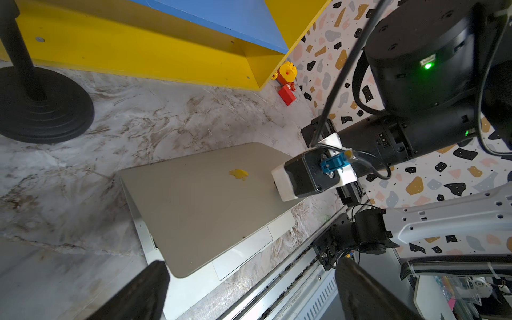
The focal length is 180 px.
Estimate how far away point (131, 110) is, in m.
0.319
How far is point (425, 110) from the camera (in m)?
0.138
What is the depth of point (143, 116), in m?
0.328
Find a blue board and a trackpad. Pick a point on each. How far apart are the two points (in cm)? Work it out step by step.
Blue board: pixel (242, 19), depth ≈ 37.7 cm
Trackpad: pixel (232, 259), depth ≈ 31.9 cm
Gap across the image ≈ 44.4 cm
Depth gap = 37.7 − 31.9 = 5.8 cm
Total distance = √(gap across the image² + depth gap²) = √(44.4² + 5.8²) = 44.8 cm
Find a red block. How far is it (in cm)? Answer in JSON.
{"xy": [285, 92], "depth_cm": 61.2}
